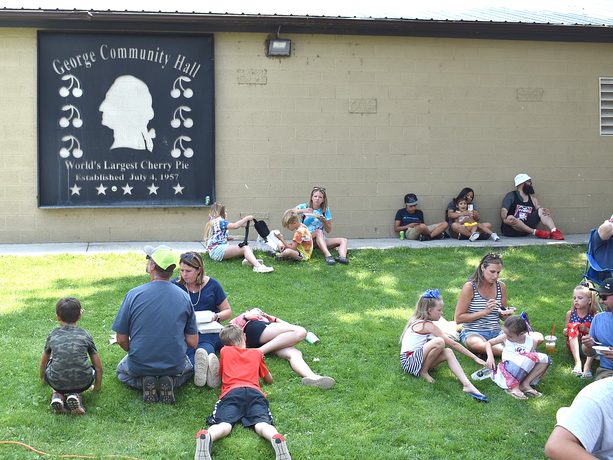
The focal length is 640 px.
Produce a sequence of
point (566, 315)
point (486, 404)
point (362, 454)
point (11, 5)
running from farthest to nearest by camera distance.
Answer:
point (11, 5)
point (566, 315)
point (486, 404)
point (362, 454)

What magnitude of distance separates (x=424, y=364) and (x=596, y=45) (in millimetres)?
9475

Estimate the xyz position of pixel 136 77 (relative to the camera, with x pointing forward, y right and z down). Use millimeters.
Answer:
(10969, -2906, -2600)

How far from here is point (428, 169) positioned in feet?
39.2

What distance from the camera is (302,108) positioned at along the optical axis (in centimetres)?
1148

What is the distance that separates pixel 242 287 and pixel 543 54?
25.9ft

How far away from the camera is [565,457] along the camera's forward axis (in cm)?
289

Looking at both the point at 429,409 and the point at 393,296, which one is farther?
the point at 393,296

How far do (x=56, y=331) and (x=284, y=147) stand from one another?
7.20 meters

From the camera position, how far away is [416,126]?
11863 mm

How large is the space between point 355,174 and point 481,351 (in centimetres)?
601

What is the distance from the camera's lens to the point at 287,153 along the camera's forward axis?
37.6ft

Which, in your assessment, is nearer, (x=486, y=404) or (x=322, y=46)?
(x=486, y=404)

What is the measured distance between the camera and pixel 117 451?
167 inches

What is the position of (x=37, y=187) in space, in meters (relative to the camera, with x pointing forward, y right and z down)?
(10.75, -4.50, -0.72)

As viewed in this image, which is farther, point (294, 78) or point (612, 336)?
point (294, 78)

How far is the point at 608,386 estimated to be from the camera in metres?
2.96

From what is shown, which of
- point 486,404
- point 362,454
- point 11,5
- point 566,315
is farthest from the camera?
point 11,5

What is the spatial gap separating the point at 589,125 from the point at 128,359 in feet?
34.6

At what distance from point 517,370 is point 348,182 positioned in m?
6.63

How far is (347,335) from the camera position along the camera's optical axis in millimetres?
6573

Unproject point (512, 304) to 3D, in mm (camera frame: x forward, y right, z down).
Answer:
(7838, 2505, 910)

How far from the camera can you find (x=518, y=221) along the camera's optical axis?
11740 millimetres
